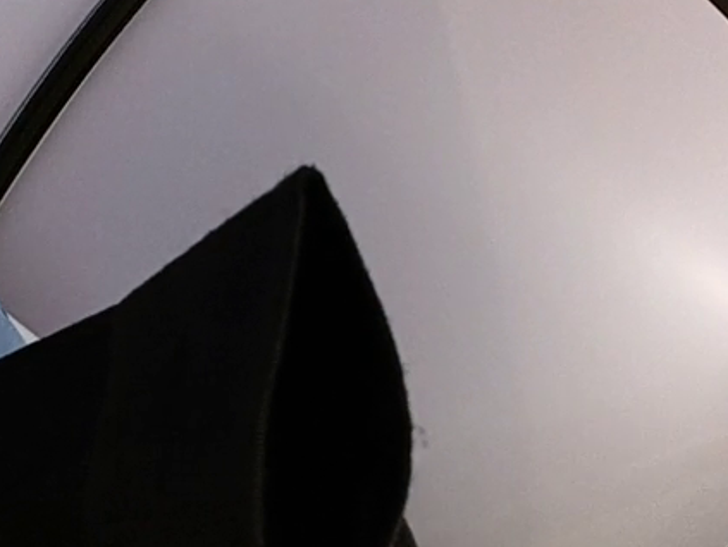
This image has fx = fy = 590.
1. If I'm looking through this camera, how far away is the spot at [448, 491]?
I'd estimate 63.1 centimetres.
2. Depth reading at the spot at [477, 117]?
Maybe 59.0 centimetres.
3. From where this photo was taken, how far away is the spot at [264, 162]?
It's about 60.8 centimetres away.
4. If I'm looking through this camera, how far away is the spot at [324, 167]?
60.5 centimetres from the camera.
